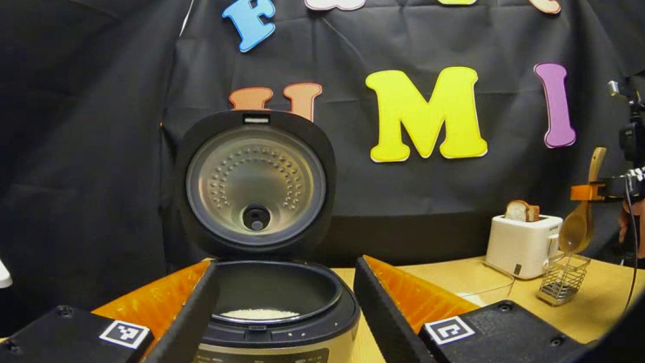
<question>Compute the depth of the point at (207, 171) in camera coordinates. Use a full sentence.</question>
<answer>Seen from the camera, the point at (207, 171) lies at a depth of 0.335 metres.</answer>
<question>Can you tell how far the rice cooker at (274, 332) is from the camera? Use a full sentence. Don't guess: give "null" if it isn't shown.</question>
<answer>The depth at the rice cooker at (274, 332) is 0.199 metres.</answer>
